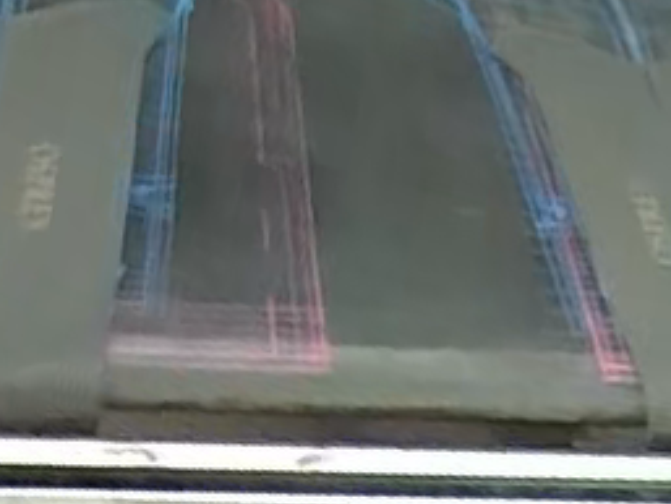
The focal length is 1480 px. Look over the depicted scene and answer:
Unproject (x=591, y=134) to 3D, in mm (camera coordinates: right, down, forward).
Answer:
(181, -83, 1051)

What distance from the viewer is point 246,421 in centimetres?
81.3

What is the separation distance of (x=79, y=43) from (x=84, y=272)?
0.787ft

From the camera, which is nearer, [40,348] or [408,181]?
[40,348]

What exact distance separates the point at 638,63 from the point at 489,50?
0.110 m

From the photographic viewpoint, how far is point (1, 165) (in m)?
0.945

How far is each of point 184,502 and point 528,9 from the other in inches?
23.34

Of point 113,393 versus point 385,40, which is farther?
point 385,40

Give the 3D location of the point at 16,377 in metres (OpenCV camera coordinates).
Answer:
(-0.177, 0.069, 0.817)

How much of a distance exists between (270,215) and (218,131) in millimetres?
90

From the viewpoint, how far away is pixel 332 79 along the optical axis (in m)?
1.073

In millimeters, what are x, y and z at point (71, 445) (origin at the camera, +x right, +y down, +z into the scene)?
(-132, 96, 733)

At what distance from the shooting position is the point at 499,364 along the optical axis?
84.8 centimetres

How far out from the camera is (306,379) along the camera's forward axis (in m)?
0.826

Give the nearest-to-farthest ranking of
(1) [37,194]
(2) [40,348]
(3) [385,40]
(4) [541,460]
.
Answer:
(4) [541,460] < (2) [40,348] < (1) [37,194] < (3) [385,40]

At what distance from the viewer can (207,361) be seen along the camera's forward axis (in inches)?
32.73

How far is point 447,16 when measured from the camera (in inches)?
45.38

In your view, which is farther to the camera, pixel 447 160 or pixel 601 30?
pixel 601 30

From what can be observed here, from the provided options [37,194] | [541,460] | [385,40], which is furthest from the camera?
[385,40]

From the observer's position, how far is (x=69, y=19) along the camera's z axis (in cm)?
107.5

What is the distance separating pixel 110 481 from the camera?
2.356ft

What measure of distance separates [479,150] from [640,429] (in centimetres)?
26.1

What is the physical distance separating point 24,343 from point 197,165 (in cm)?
21.4
